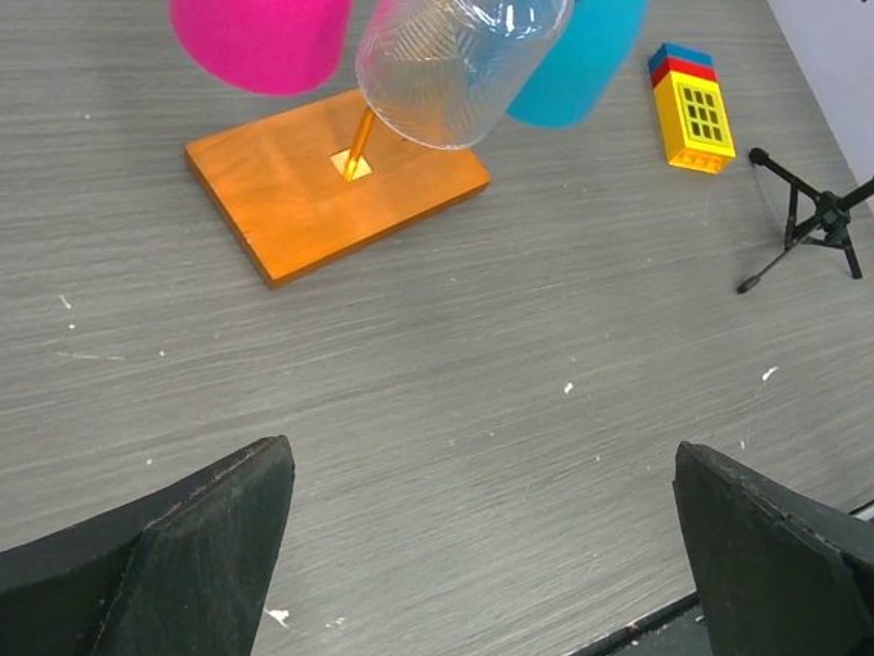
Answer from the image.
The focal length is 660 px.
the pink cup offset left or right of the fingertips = left: 10 cm
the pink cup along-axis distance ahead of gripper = 22 cm
